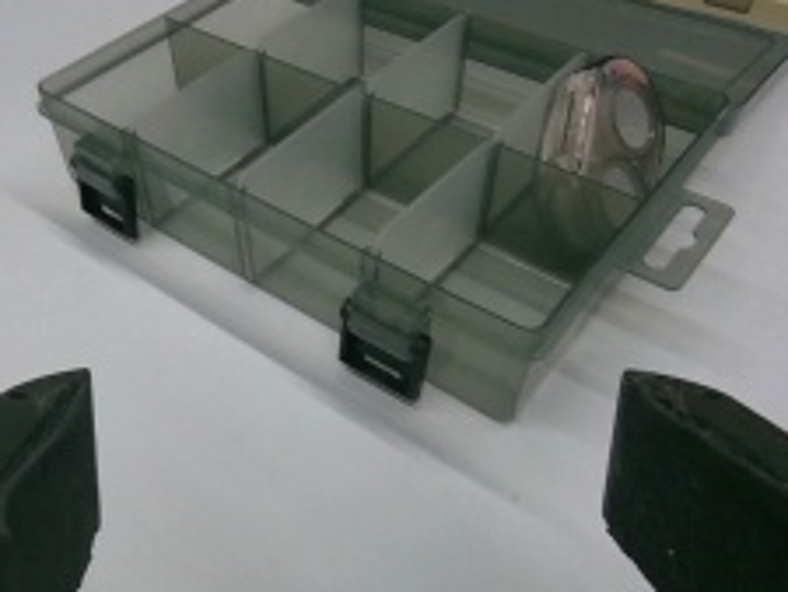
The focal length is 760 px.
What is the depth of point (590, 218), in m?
0.227
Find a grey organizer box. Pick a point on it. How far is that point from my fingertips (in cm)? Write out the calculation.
Where the fingertips would meet: pixel (349, 415), depth ≈ 11.2 cm
Grey organizer box: pixel (436, 40), depth ≈ 27.3 cm
Ahead = object depth - fingertip depth = 27.3 - 11.2 = 16.1 cm
Right of the fingertips ≈ 4.4 cm
Down from the fingertips ≈ -12.5 cm
Distance = √(ahead² + right² + down²) = √(16.1² + 4.4² + (-12.5)²) = 20.9 cm
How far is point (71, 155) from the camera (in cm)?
26.3
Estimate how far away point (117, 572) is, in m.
0.192
